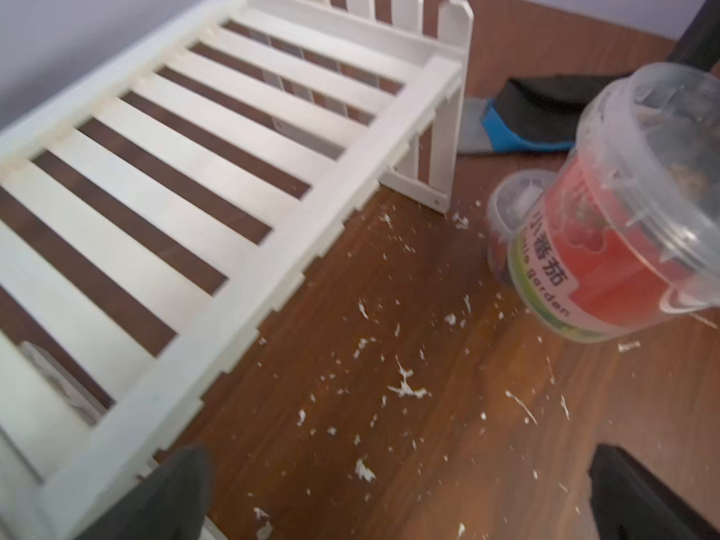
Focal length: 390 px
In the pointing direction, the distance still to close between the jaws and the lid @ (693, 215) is 1.5 cm.
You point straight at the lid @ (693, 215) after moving 6.6 cm to the right and 5.3 cm up.
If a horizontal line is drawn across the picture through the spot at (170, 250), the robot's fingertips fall below it.
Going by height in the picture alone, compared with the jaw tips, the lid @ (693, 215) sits higher.
